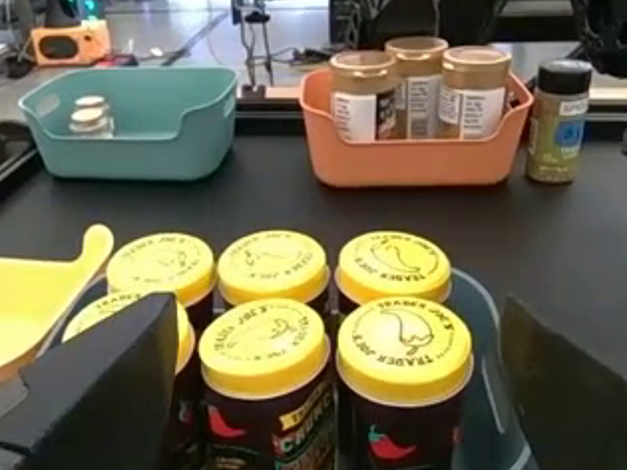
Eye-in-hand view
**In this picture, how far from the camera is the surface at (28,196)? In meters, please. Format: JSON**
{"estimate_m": 0.615}

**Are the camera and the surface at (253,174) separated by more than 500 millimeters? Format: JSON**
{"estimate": true}

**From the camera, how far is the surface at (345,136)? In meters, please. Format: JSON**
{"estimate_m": 0.587}

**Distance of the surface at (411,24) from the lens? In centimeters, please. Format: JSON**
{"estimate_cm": 64.1}

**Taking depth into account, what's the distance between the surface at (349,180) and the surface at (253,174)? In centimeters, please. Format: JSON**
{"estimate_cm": 10.4}

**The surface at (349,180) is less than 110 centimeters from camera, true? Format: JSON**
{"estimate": true}

